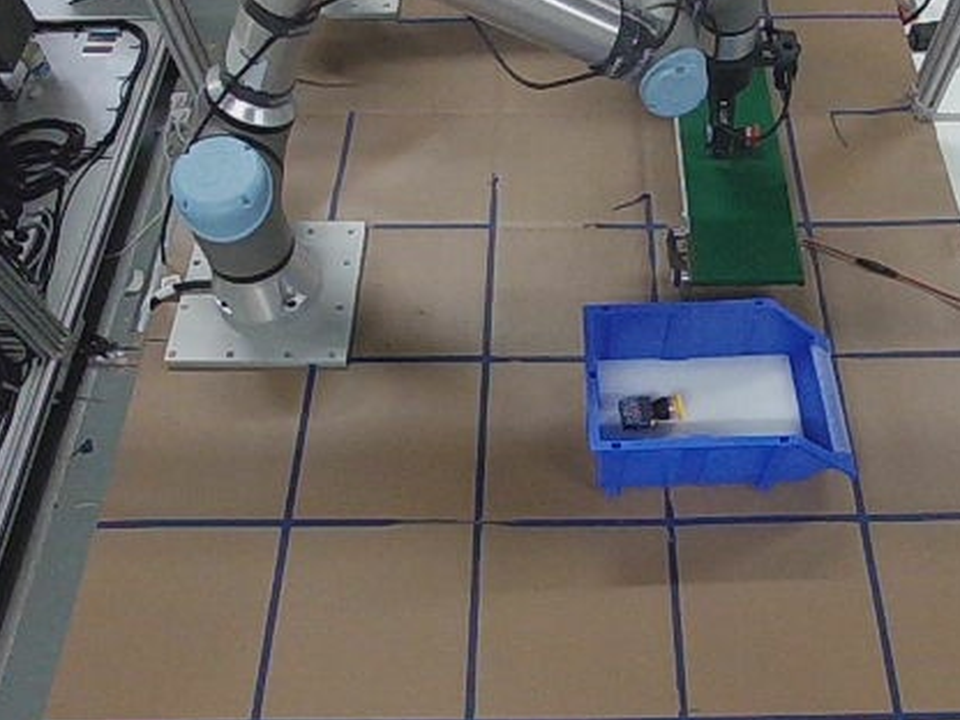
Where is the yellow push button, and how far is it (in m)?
(635, 411), 1.073 m
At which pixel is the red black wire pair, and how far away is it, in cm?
(857, 259), 125.7 cm
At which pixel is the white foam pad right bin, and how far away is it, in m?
(725, 398), 1.112 m
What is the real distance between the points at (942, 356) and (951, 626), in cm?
38.0
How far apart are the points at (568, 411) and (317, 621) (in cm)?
40.8
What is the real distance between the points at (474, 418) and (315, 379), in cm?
23.0
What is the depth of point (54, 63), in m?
2.442
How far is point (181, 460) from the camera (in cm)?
110.5
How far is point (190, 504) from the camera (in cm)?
107.3
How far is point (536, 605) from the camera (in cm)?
100.9
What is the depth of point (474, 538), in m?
1.050
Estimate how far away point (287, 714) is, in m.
0.953
